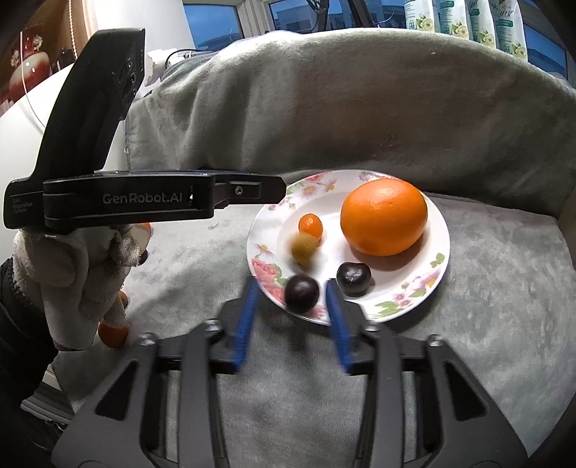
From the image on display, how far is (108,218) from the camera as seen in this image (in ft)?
0.20

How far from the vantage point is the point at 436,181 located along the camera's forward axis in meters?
0.22

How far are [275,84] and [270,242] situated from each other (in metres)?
0.18

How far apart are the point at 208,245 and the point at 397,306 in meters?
0.21

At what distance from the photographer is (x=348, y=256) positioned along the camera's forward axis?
0.632 feet

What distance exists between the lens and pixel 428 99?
0.536 feet

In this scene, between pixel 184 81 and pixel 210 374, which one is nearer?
pixel 210 374

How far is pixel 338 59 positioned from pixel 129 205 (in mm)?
221

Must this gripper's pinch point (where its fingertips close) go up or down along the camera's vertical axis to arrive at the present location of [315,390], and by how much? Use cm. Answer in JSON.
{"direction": "down", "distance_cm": 7.2}

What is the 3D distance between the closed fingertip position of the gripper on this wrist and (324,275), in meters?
0.06

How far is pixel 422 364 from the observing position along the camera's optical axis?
2.39 inches

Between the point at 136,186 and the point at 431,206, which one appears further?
the point at 431,206

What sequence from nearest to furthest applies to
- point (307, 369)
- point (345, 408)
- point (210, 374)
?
point (210, 374) → point (345, 408) → point (307, 369)

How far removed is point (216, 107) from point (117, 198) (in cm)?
25.3

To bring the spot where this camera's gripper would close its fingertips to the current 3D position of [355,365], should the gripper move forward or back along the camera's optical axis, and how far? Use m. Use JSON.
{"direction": "back", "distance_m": 0.065}

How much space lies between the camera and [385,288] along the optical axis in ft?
0.50

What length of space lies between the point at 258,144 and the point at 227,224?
0.12 metres

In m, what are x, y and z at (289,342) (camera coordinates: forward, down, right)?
(0.148, 0.085, 0.000)

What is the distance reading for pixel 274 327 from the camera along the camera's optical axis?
0.525ft

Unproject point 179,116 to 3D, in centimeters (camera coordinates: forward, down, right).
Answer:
(29.1, -17.7, -17.6)

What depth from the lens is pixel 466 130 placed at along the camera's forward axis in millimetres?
163

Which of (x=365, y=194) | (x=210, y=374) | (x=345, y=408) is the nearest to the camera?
(x=210, y=374)

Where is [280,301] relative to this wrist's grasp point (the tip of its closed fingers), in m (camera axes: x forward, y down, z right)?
(0.015, 0.014, -0.007)

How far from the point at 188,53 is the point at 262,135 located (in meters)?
0.24

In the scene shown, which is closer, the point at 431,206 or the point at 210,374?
the point at 210,374

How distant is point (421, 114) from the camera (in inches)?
7.08

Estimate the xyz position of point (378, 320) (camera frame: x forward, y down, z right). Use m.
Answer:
(0.118, 0.056, 0.054)
